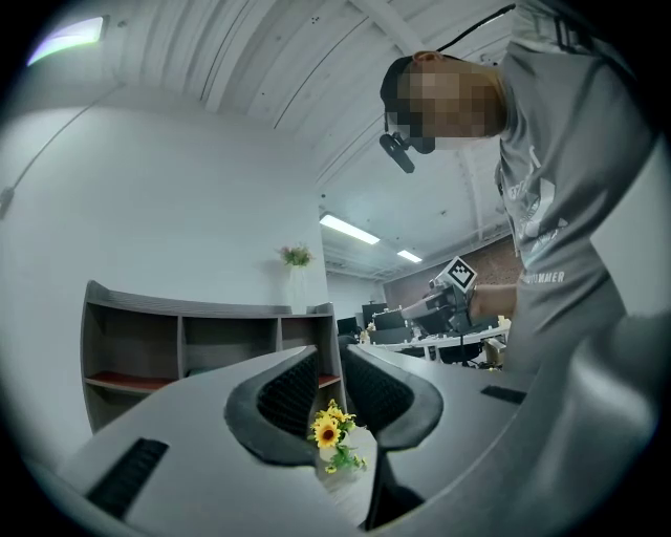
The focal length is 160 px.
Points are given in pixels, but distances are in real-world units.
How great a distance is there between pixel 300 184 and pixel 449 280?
3.049 ft

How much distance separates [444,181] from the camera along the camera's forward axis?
145.6cm

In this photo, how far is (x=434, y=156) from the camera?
1177 mm

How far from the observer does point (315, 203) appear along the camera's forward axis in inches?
36.49

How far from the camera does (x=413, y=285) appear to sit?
3.70 meters

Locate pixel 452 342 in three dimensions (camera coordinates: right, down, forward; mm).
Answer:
(1347, 847, 1502)

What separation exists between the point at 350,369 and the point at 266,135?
1.26 m

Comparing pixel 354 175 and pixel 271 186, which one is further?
pixel 354 175

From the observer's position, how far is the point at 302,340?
639mm

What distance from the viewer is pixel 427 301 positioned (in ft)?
0.95

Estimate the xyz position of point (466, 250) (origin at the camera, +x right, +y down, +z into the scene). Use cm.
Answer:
(293.4, -43.8, 298.6)

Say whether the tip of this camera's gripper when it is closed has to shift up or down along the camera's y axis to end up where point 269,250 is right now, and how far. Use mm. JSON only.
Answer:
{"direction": "up", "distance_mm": 137}

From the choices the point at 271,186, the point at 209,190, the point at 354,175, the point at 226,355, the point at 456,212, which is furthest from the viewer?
the point at 456,212

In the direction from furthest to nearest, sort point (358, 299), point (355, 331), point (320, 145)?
1. point (358, 299)
2. point (355, 331)
3. point (320, 145)

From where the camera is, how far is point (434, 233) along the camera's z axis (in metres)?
2.45

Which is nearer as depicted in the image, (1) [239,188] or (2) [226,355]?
(2) [226,355]

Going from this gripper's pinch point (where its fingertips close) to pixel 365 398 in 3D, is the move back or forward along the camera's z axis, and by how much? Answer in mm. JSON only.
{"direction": "back", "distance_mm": 32}

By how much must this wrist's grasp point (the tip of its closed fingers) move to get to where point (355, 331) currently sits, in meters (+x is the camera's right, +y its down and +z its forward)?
(0.327, 1.001, 2.447)

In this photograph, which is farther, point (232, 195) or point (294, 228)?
point (294, 228)

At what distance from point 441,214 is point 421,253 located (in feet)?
4.13

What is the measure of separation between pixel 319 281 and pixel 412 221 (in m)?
1.95

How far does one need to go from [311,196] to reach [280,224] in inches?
13.35

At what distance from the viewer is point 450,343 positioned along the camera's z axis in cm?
151.3

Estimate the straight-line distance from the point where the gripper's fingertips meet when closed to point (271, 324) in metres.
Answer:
0.51

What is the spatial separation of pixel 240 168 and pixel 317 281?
2.262ft

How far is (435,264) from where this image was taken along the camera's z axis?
3.46m

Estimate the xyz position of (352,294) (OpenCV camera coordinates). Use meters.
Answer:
(0.369, 0.546, 3.448)
